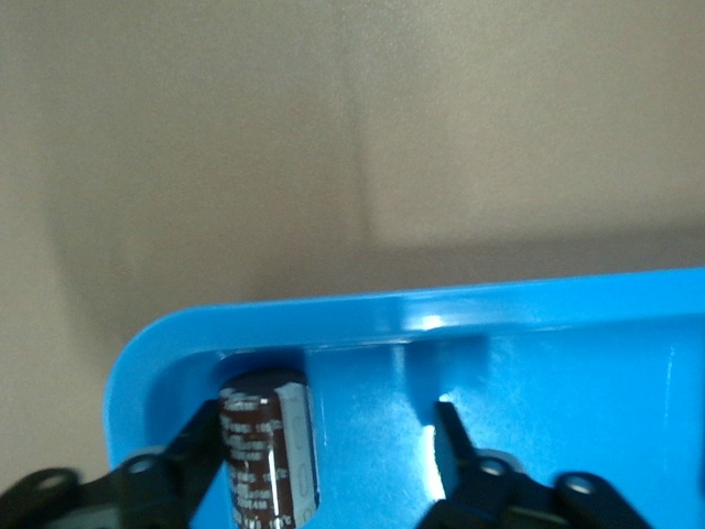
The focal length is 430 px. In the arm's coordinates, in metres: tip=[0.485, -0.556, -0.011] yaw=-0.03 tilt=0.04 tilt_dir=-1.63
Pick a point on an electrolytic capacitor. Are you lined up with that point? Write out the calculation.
Electrolytic capacitor: pixel (266, 452)
Going straight down, the gripper lands at: (329, 430)
Gap right in the image: about -0.016 m
Gap up in the image: about 0.014 m, after correcting for the viewing angle (in raw pixels, the point is below the landing spot)
Image right, in the arm's axes = (cos(yaw), sin(yaw)) = (cos(-0.03), sin(-0.03)) = (1.000, -0.030)
Image up, in the arm's axes = (-sin(yaw), cos(yaw)) = (0.030, 1.000)
Move = gap right * image right + gap up * image up = -0.016 * (1.000, -0.030) + 0.014 * (0.030, 1.000) = (-0.016, 0.014) m
New position = tip + move = (0.485, -0.556) + (-0.016, 0.014) = (0.469, -0.542) m
Distance to move = sqrt((-0.016)^2 + 0.014^2) = 0.021 m
Lined up (within 0.02 m)? 0.021 >= 0.02, so no
